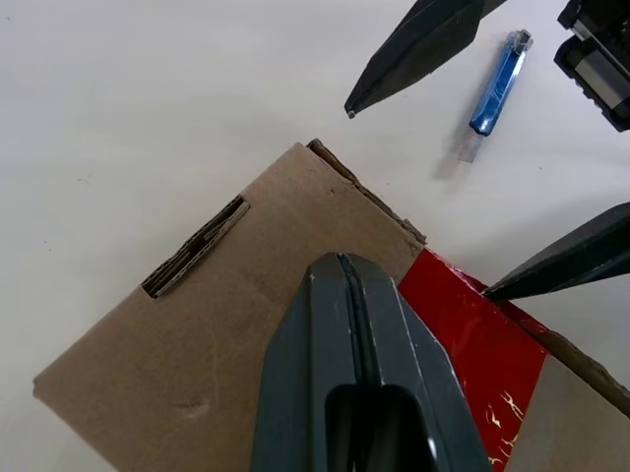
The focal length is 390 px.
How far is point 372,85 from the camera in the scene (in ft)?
0.38

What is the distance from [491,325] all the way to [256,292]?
0.07 metres

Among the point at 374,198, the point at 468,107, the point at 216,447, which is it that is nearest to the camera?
the point at 216,447

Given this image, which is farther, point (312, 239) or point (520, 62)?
point (520, 62)

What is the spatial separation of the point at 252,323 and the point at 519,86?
0.19 m

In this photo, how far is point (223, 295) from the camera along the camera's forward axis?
94 millimetres

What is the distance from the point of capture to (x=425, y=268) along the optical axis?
4.34 inches

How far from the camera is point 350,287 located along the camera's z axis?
0.247ft

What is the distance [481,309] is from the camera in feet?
0.36

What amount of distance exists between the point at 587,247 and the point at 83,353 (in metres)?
0.13

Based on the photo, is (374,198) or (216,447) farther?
(374,198)

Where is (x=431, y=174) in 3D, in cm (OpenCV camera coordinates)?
(5.3, -2.9, 17.7)

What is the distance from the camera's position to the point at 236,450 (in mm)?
79

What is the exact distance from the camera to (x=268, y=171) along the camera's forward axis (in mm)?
112

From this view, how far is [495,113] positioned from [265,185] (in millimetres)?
132

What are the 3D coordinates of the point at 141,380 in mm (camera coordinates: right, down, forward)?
(-37, 31, 82)

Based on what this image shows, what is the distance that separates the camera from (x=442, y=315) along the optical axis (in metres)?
0.11
